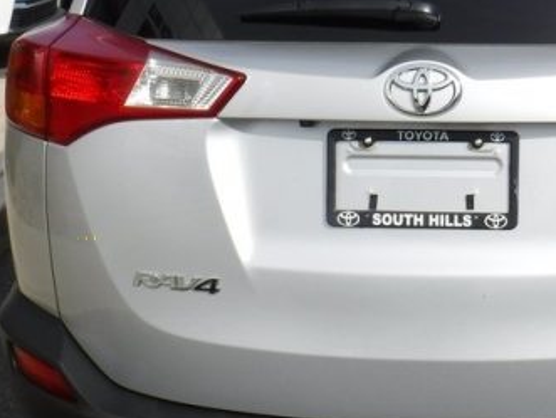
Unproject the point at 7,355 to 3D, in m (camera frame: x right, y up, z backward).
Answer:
(-0.62, -0.34, -2.92)

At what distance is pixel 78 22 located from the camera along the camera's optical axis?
2.72 metres

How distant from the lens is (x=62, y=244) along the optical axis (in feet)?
8.58

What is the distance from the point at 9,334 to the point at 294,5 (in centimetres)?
101

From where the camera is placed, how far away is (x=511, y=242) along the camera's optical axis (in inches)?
92.8

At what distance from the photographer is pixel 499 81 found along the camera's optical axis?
7.56 feet

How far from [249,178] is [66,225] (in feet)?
1.40

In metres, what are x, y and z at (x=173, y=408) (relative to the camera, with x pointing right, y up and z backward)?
(-0.21, -0.41, -2.57)

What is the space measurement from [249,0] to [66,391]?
3.06 feet

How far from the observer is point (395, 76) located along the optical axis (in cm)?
234

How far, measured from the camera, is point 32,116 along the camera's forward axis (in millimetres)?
2654

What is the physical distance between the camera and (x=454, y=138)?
235 cm

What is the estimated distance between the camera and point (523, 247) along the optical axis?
92.7 inches

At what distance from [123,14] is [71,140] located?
0.97ft

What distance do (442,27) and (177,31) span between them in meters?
0.55

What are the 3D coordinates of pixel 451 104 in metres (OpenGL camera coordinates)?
(0.33, 0.20, -2.31)

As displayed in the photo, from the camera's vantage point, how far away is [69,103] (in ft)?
8.44
